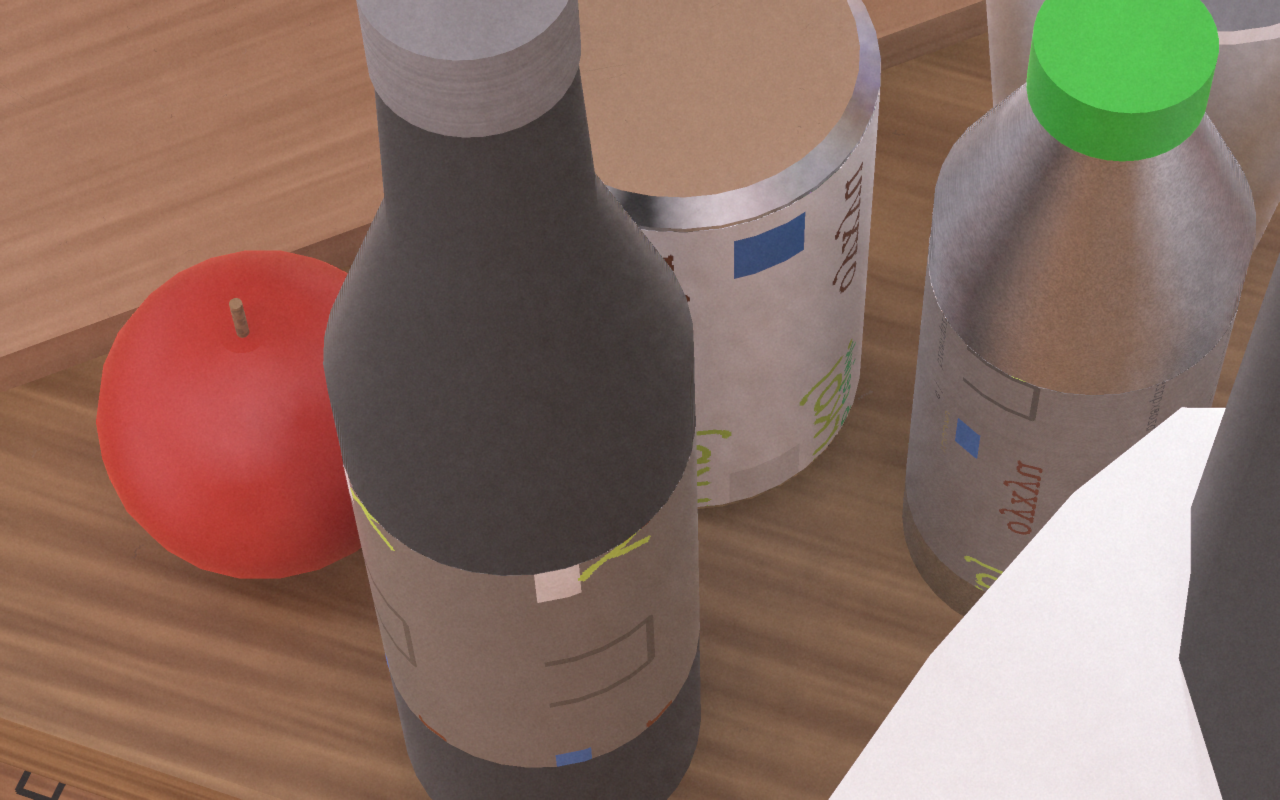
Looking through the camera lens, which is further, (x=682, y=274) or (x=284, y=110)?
(x=284, y=110)

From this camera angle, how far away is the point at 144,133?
0.658m

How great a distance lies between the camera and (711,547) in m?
0.614

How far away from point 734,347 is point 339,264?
12.4 centimetres

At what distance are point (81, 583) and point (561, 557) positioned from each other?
17.0 cm

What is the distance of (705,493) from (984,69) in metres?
0.134

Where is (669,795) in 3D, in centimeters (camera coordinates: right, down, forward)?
(0.6, 7.8, 58.4)

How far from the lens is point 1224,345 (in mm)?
532

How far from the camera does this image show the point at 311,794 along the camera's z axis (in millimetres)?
587

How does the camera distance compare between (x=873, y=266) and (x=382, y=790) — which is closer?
(x=382, y=790)

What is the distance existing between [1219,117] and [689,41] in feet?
0.347

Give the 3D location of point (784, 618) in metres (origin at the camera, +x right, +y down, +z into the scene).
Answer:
(0.030, 0.045, 0.605)

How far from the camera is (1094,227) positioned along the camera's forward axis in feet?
1.619

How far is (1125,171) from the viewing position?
488 mm

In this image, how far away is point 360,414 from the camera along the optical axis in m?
0.464

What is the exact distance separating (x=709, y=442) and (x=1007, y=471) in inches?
2.73

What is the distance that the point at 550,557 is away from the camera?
477 millimetres

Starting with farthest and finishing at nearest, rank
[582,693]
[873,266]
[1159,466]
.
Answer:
[873,266]
[582,693]
[1159,466]

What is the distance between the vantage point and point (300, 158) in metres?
0.653

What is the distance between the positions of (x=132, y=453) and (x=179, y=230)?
8.4cm

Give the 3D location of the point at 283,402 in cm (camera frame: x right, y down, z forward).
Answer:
(-6.8, 0.0, 56.6)

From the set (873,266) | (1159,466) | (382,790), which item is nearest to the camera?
(1159,466)

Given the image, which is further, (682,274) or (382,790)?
(382,790)
